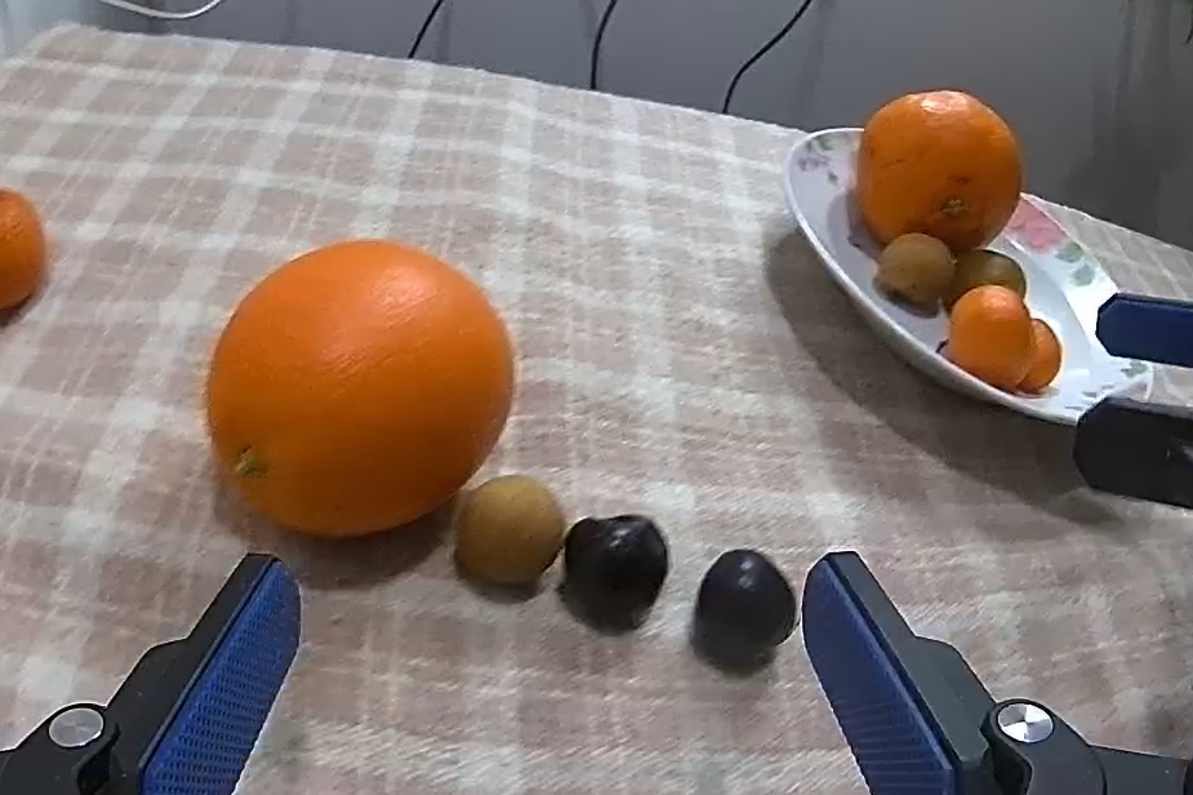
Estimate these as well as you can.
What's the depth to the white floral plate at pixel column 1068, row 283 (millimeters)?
Around 312 mm

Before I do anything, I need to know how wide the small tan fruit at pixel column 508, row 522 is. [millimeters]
Around 24 mm

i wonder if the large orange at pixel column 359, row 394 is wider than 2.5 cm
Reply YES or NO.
YES

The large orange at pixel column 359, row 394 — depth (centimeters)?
Around 14.9 cm

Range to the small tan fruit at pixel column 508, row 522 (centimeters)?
Around 17.0 cm

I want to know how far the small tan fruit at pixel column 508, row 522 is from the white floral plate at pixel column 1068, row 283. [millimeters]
Around 294 mm

